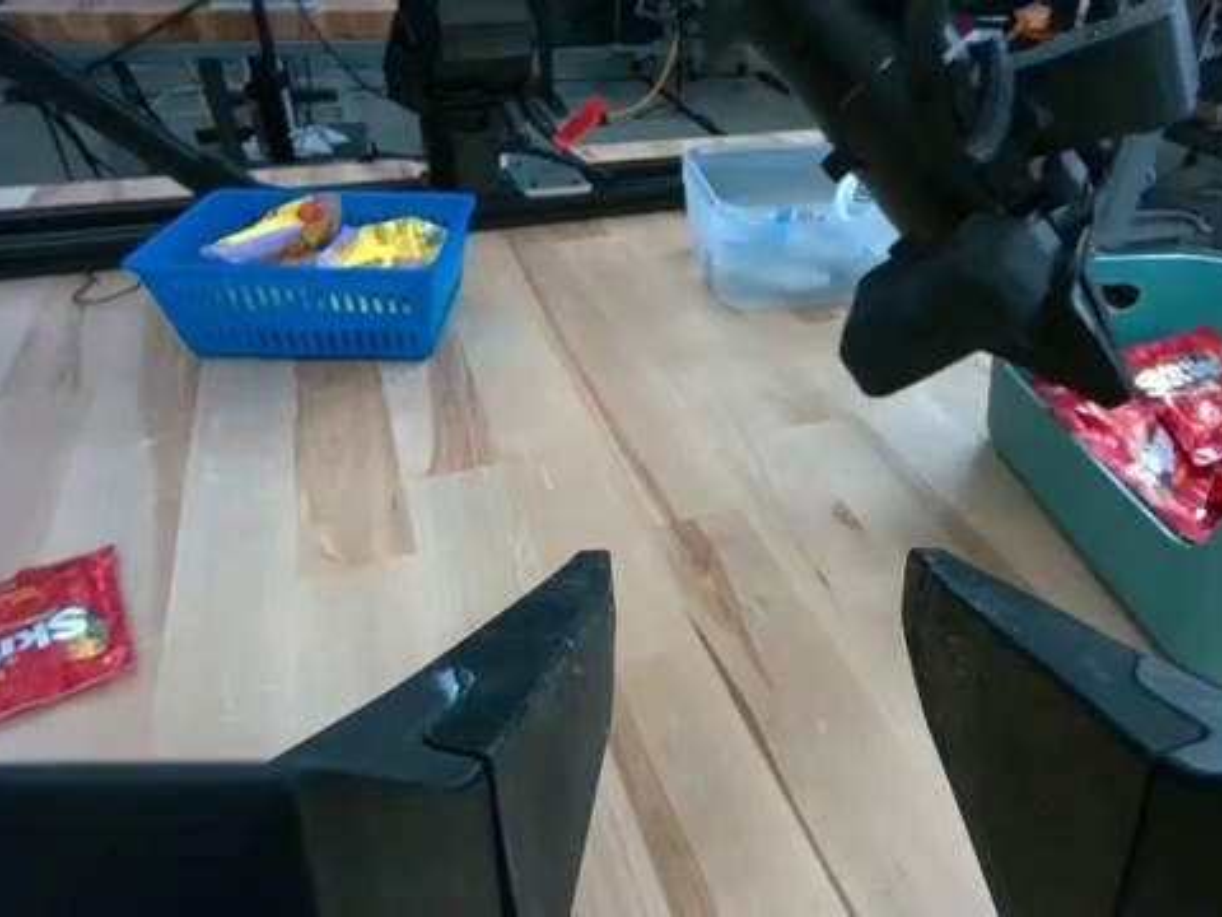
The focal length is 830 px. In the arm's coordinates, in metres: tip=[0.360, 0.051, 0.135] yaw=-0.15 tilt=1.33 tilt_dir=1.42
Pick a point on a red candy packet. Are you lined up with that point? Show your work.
Red candy packet: at (8, 645)
Going straight down, the gripper lands: below the picture
Gap right in the picture ≈ -0.237 m
Gap up in the picture ≈ 0.105 m
Picture right, in the arm's axes = (cos(yaw), sin(yaw)) = (cos(-0.15), sin(-0.15)) = (0.989, -0.149)
Picture up, in the arm's axes = (-sin(yaw), cos(yaw)) = (0.149, 0.989)
Move = gap right × picture right + gap up × picture up = -0.237 × (0.989, -0.149) + 0.105 × (0.149, 0.989) = (-0.219, 0.139) m
New position = tip + move = (0.360, 0.051) + (-0.219, 0.139) = (0.141, 0.190) m
Length of the move = √((-0.219)² + 0.139²) = 0.259 m
Lined up (within 0.02 m)? 0.259 ≥ 0.02, so no
